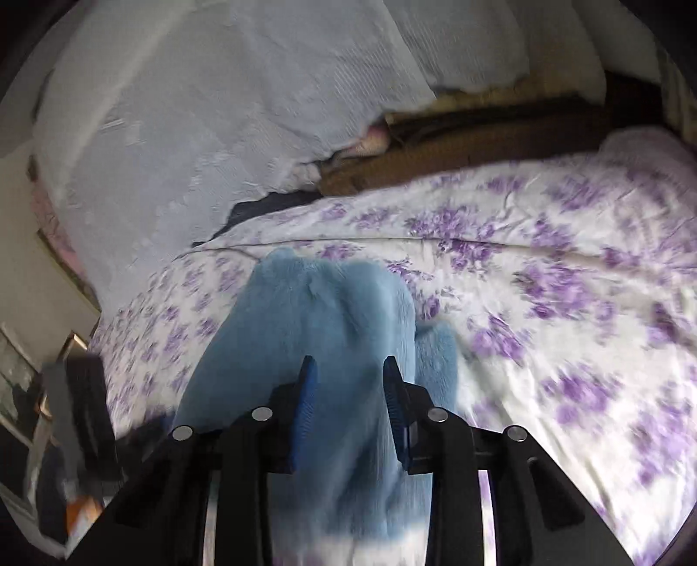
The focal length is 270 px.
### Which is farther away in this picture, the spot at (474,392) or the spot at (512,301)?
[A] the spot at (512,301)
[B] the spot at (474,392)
A

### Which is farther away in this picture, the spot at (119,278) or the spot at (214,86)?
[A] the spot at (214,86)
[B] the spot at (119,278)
B

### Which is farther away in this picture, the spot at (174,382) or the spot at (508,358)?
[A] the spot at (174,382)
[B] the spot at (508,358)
A

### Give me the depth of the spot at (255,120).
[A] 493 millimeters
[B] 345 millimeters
A

